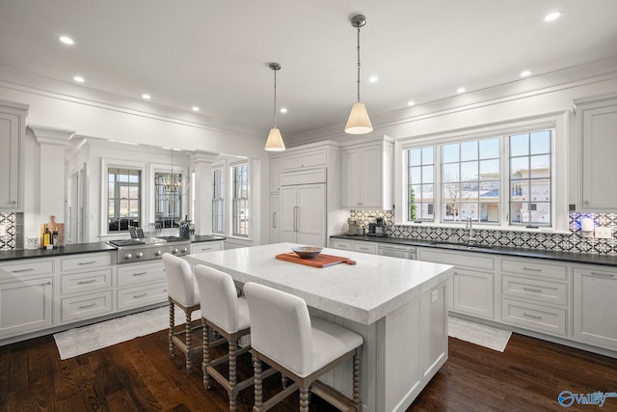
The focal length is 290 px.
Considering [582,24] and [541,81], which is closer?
[582,24]

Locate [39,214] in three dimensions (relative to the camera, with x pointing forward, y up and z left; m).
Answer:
(3.57, -0.11, 3.29)

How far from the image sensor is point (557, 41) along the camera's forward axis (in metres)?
2.75

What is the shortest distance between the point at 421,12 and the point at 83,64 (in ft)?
11.4

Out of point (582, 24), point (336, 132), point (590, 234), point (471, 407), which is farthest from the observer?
point (336, 132)

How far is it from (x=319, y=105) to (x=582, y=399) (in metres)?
4.28

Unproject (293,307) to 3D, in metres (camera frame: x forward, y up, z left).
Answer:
(1.46, -0.51, 0.07)

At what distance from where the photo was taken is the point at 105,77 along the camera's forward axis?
3.51 meters

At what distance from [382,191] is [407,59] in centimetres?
203

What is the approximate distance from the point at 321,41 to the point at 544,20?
1884mm

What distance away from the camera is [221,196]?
7203 mm

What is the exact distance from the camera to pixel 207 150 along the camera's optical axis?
5.08 meters

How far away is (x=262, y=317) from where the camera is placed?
5.42ft

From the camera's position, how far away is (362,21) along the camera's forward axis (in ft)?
8.07

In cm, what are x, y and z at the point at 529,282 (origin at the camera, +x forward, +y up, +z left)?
(318, -83, -241)

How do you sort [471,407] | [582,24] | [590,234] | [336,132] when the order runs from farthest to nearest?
[336,132] → [590,234] → [582,24] → [471,407]

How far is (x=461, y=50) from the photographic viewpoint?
2947mm

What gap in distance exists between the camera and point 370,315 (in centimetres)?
145

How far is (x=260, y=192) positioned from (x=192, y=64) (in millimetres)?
3040

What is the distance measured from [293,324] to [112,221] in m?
6.25

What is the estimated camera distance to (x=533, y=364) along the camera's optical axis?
2662 mm

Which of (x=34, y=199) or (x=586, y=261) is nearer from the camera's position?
(x=586, y=261)
